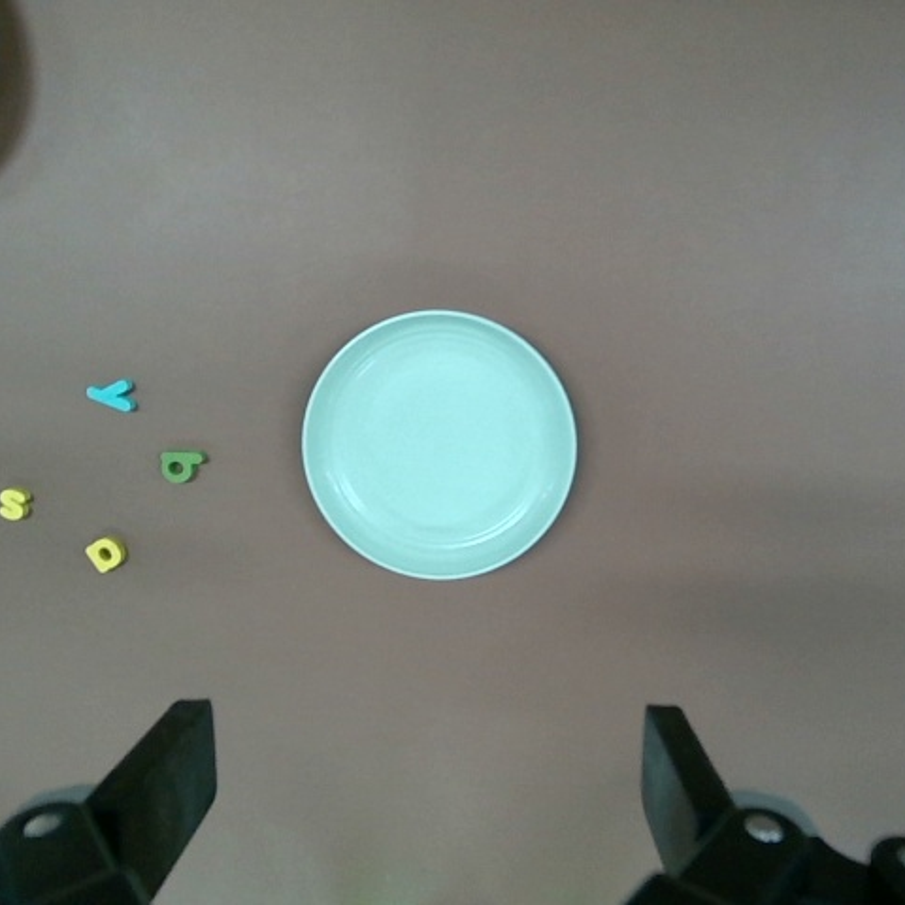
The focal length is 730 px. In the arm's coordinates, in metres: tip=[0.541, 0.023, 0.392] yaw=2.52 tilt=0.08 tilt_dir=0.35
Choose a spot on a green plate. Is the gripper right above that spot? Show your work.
Green plate: pixel (442, 445)
Going straight down, the gripper lands at: (486, 442)
Offset right in the picture ≈ -0.033 m
Offset up in the picture ≈ -0.002 m
Picture right, in the arm's axes = (cos(yaw), sin(yaw)) = (cos(2.52), sin(2.52)) = (-0.813, 0.582)
Picture up, in the arm's axes = (-sin(yaw), cos(yaw)) = (-0.582, -0.813)
Move = offset right · picture right + offset up · picture up = -0.033 · (-0.813, 0.582) + (-0.002) · (-0.582, -0.813) = (0.028, -0.018) m
Goal = tip + move = (0.541, 0.023) + (0.028, -0.018) = (0.569, 0.005) m
Distance to move = √(0.028² + (-0.018)²) = 0.033 m
Lined up (within 0.02 m)? 0.033 ≥ 0.02, so no
